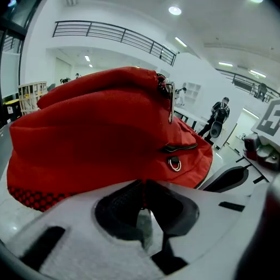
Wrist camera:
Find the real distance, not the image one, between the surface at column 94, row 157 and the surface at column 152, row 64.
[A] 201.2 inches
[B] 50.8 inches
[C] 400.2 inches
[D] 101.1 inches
A
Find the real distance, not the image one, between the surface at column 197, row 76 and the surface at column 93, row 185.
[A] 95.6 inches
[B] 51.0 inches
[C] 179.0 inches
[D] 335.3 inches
C
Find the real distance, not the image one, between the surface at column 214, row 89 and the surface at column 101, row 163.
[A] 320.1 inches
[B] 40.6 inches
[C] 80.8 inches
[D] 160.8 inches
D
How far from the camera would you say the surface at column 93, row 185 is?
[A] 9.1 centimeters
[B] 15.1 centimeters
A
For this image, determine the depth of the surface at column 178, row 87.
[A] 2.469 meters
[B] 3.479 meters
B
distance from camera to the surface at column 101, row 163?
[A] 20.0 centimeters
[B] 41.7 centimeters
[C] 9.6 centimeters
C
